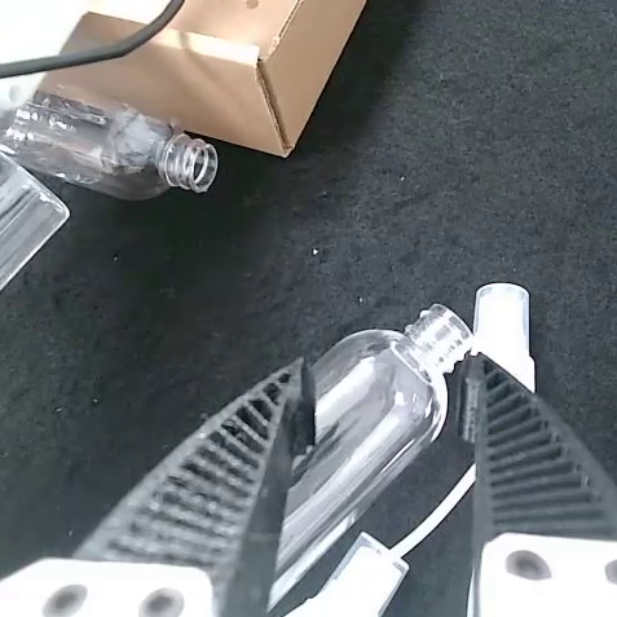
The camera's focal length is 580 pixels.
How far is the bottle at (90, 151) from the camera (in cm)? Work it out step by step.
Actual size ~ 2.9 cm
Opposite edges: (80, 185), (104, 106)
Size in the image = sqrt((104 - 80)**2 + (185 - 106)**2) = 83 px
Depth = focal length * actual size / size in the image = 580 * 2.9 / 83 = 20.3 cm
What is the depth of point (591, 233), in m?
0.204
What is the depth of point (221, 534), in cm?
9.5
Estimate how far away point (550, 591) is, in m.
0.076
